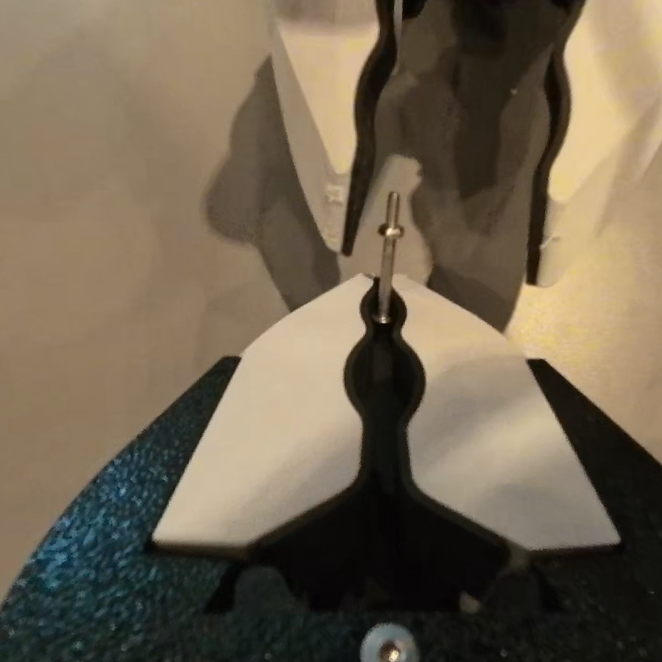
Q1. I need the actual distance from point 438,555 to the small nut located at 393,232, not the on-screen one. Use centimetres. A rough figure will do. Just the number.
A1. 7

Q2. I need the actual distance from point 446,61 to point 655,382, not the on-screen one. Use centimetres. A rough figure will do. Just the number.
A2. 12

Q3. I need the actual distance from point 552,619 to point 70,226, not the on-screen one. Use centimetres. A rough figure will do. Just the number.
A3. 17

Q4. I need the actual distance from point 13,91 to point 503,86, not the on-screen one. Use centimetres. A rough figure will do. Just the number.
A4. 17

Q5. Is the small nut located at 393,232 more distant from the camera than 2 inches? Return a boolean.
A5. true

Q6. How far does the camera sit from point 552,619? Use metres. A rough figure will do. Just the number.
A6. 0.06

